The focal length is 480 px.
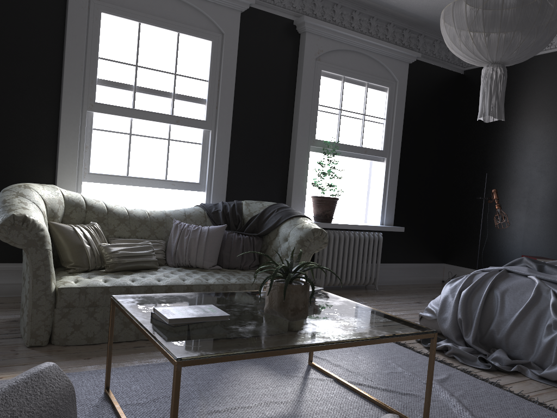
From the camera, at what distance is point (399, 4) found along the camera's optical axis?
21.3 feet

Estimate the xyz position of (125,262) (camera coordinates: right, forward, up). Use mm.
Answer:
(-1294, 4077, -367)

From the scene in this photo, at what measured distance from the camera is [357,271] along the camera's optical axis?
21.7 ft

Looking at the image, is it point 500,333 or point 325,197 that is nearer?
point 500,333

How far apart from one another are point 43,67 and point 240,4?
2263 mm

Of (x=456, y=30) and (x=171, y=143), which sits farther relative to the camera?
(x=171, y=143)

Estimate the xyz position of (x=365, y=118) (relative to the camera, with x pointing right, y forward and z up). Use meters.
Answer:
(1.23, 6.81, 1.41)

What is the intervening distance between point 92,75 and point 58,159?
91 cm

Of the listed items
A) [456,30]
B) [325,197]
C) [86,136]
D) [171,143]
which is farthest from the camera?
[325,197]

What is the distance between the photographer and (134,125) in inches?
205

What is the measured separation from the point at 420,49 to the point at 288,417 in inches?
247

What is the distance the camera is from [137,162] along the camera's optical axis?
5.27m

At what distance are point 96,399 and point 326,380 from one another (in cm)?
143

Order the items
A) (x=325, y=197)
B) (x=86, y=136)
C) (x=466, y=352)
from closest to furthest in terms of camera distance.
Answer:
(x=466, y=352), (x=86, y=136), (x=325, y=197)

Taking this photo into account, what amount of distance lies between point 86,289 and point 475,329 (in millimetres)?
3162

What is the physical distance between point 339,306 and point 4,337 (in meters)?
2.49

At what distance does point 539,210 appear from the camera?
22.1 feet

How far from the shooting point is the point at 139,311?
244cm

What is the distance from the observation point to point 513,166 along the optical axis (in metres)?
7.10

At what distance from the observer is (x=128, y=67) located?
5.08 m

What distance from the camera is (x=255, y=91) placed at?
5969 mm

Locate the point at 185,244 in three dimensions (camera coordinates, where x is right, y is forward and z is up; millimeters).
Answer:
(-890, 4603, -248)

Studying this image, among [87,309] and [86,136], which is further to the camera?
[86,136]
